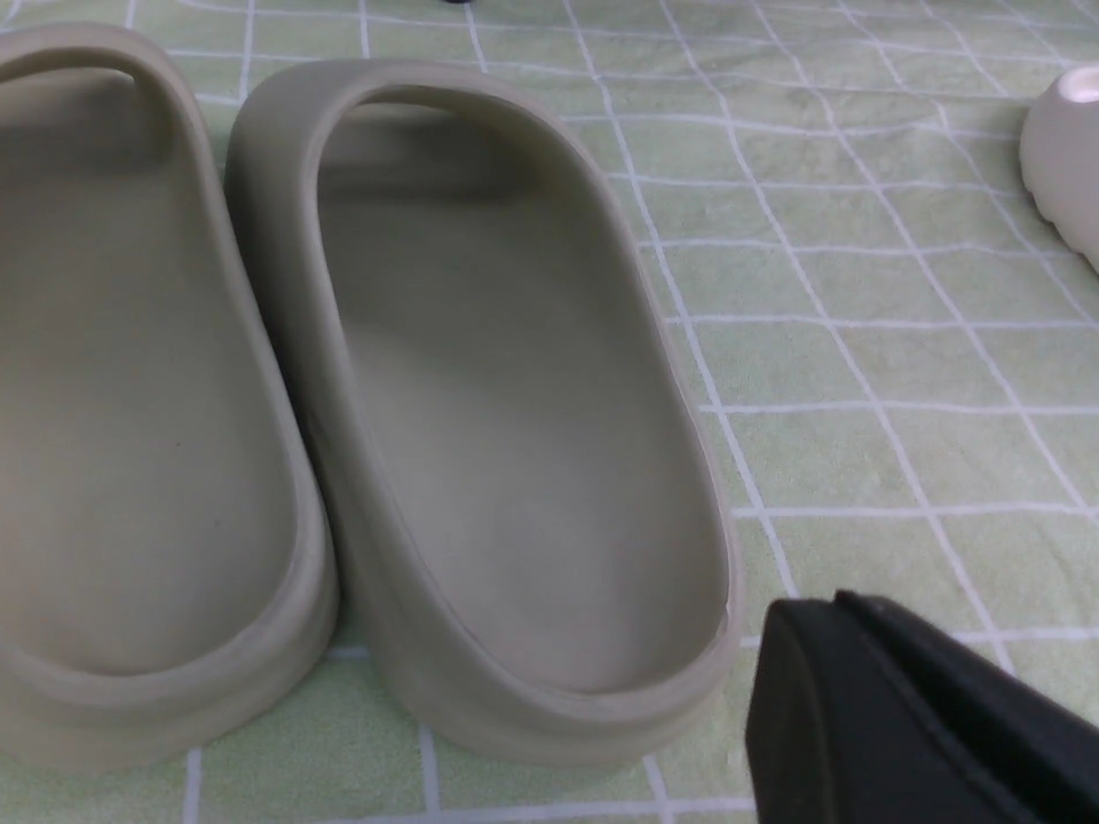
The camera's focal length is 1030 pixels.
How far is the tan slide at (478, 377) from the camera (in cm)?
23.9
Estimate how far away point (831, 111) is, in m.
0.436
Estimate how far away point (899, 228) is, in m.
0.380
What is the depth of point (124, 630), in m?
0.212
